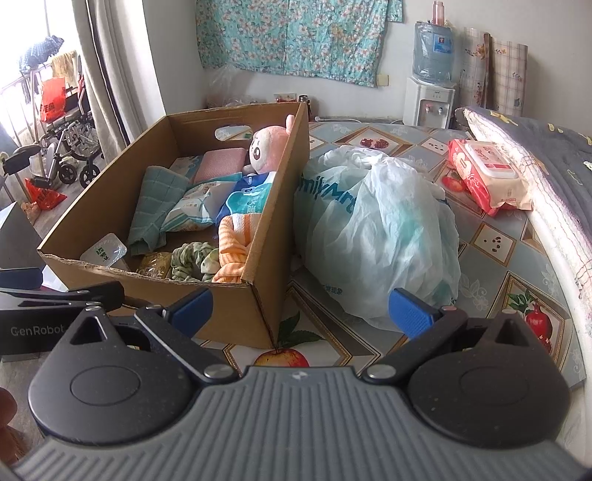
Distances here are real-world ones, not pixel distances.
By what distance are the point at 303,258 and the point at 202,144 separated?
0.364 m

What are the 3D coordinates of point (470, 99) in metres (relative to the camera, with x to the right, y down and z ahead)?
(1.168, -0.864, 1.491)

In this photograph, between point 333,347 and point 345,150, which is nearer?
point 333,347

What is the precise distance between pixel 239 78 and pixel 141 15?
0.900m

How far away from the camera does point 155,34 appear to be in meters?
1.154

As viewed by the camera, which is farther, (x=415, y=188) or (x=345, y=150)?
(x=345, y=150)

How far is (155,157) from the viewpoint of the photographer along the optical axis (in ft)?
1.561

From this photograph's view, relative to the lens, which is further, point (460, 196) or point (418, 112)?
point (418, 112)

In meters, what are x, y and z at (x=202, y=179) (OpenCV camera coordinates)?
(-0.173, -0.082, 0.468)

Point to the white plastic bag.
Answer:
(381, 233)

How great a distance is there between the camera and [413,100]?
1548mm

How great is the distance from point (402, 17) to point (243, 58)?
1121 mm

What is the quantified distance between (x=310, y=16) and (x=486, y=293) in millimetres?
1822

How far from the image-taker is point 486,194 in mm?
377

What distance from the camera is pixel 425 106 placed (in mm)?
1526

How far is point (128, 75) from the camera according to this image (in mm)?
1264

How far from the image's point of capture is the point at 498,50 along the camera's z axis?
1159 mm

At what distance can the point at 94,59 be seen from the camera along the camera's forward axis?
1.049m

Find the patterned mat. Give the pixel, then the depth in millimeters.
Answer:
(492, 244), 351 millimeters
